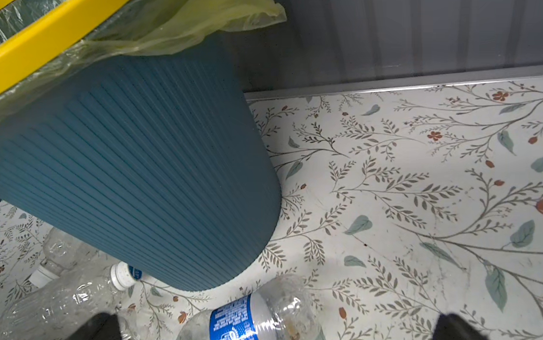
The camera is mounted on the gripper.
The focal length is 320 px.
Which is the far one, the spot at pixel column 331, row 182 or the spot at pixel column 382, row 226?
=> the spot at pixel column 331, row 182
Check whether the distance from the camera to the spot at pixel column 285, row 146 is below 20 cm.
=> no
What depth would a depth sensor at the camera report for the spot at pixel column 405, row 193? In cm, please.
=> ~36.3 cm
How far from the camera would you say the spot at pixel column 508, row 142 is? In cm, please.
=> ~35.1 cm
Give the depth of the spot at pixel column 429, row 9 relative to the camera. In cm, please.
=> ~40.1 cm
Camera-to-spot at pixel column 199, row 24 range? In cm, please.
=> ~19.5 cm
